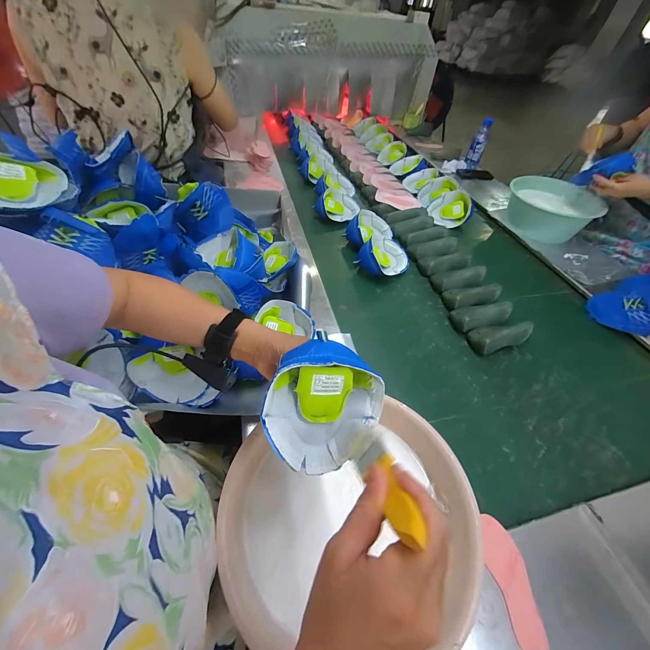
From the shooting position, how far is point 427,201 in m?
1.221

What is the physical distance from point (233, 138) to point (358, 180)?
2.216ft

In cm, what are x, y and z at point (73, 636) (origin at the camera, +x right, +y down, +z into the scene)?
(-12.6, 15.6, 14.4)

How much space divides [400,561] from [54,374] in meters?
0.268

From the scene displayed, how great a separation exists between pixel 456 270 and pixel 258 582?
85.1 centimetres

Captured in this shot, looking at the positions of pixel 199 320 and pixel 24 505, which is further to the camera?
pixel 199 320

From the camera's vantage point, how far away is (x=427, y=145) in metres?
1.698

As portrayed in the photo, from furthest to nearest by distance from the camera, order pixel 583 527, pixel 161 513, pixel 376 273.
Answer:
pixel 376 273
pixel 583 527
pixel 161 513

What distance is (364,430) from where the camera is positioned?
324 mm

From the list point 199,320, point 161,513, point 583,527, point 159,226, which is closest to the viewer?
point 161,513

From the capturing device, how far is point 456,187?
1181mm

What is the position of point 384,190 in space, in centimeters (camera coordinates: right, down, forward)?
(24.6, -55.5, 118.8)

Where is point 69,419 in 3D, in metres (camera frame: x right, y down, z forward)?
(-0.178, 0.066, 0.201)

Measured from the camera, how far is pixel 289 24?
4.941 feet

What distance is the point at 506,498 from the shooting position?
49.8cm

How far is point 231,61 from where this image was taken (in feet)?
5.052

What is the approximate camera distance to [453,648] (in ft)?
0.913

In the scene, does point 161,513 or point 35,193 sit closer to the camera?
point 161,513

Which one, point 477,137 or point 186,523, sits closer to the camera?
point 186,523

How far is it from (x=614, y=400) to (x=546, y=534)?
41.0cm

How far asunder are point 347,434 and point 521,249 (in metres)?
1.103

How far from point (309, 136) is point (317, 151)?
0.192 m

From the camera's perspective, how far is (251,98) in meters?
1.689
